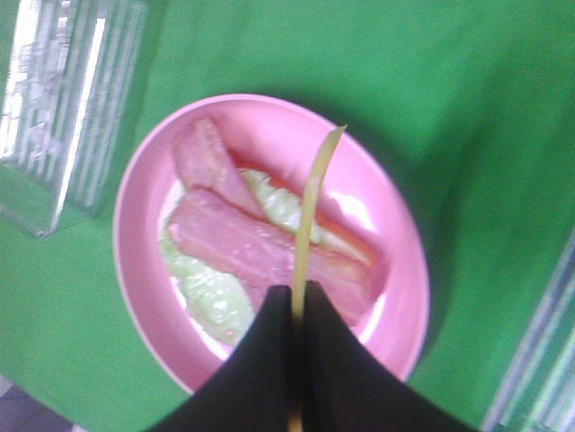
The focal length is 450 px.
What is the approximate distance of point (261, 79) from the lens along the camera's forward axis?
11.27 inches

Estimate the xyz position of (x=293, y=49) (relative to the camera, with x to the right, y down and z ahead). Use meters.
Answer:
(0.004, -0.092, 0.275)

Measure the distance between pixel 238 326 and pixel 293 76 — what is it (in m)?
0.16

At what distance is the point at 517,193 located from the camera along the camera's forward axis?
0.784ft

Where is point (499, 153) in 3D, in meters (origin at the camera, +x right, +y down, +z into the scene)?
(0.112, -0.025, 0.240)

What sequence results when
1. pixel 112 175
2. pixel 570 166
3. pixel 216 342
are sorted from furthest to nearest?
pixel 112 175, pixel 216 342, pixel 570 166

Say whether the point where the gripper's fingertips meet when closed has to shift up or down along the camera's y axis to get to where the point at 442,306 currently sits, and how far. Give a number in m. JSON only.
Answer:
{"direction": "down", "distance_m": 0.030}

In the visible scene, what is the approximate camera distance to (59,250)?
1.246 ft

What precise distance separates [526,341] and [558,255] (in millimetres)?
50

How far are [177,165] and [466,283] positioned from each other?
18.8 cm

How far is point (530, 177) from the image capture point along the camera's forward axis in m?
0.24

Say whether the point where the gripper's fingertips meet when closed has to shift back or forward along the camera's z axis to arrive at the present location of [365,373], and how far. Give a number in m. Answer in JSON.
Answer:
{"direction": "back", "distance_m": 0.044}

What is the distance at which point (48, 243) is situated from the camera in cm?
38.4

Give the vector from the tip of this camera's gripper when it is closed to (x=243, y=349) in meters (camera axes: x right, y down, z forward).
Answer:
(-0.008, -0.003, -0.035)

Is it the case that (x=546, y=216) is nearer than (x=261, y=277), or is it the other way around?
(x=546, y=216)

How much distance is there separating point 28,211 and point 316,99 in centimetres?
22.8

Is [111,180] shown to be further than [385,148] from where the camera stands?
Yes

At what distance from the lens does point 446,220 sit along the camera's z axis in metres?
0.25

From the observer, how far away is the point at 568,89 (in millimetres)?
225

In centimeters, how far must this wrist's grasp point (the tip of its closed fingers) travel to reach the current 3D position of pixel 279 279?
14.4

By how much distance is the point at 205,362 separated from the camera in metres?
0.31

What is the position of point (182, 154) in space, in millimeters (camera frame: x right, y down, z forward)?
(-67, -29, 286)

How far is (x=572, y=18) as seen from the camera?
0.22m

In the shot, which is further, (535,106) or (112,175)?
(112,175)

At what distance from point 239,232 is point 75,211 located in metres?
0.17

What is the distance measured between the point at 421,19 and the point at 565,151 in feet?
0.33

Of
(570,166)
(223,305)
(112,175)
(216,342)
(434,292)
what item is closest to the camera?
(570,166)
